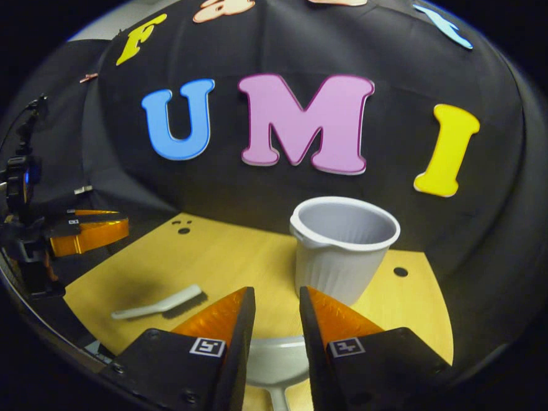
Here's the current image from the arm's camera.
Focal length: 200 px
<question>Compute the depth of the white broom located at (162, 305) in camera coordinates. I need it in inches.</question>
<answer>About 13.9 in.</answer>
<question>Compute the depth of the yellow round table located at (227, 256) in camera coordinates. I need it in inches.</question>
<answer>About 25.0 in.</answer>
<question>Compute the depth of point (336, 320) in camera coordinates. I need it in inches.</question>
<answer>About 3.8 in.</answer>
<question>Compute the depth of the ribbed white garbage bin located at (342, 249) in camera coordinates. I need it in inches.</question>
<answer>About 11.9 in.</answer>
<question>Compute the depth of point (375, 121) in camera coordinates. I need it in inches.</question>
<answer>About 15.5 in.</answer>
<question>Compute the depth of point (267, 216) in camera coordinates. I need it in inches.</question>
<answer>About 27.2 in.</answer>
